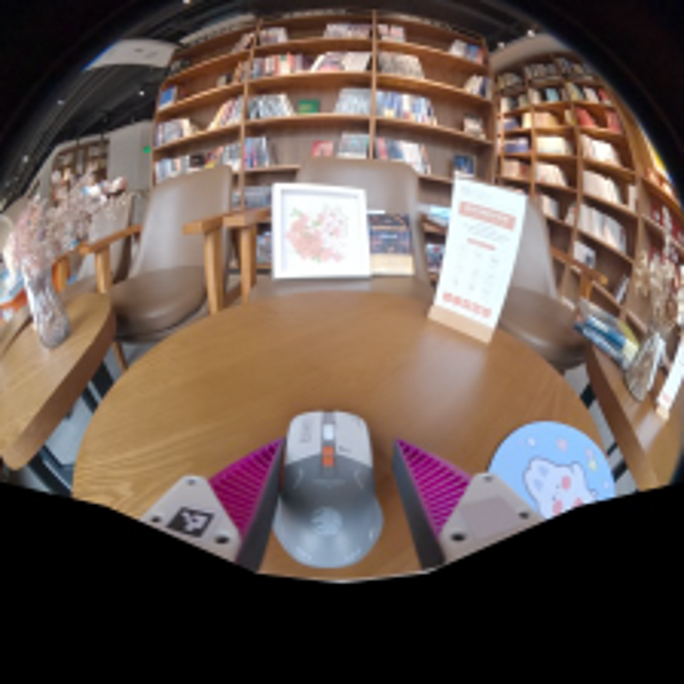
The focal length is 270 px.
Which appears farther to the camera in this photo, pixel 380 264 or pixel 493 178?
pixel 493 178

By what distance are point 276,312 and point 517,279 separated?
3.143 ft

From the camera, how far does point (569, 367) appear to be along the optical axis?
22.88 inches

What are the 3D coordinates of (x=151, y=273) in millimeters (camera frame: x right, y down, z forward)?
(-751, -266, 824)

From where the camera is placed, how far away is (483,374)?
0.29 metres

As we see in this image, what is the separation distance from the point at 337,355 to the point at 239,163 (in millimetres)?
1776

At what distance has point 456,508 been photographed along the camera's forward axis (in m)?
0.08

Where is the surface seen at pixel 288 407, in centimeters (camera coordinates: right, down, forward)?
(-5.0, 6.2, 24.0)

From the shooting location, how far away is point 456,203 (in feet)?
1.00

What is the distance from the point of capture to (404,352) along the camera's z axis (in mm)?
321

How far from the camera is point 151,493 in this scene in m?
0.14

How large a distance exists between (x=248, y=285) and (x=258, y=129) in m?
1.55

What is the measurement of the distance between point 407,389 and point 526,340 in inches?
20.67

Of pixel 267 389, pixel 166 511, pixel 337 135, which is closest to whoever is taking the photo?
pixel 166 511

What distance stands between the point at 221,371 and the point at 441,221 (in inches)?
25.57

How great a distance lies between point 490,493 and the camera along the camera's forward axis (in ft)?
0.27

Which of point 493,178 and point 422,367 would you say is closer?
point 422,367

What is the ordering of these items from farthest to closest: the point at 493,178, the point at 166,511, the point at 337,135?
the point at 337,135 → the point at 493,178 → the point at 166,511

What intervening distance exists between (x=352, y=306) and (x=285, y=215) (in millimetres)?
445

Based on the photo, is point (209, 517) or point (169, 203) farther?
point (169, 203)

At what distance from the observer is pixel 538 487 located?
15.7 cm

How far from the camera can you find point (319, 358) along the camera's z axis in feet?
1.00

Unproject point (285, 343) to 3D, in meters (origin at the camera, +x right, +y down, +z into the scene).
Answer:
(-0.070, 0.003, 0.324)
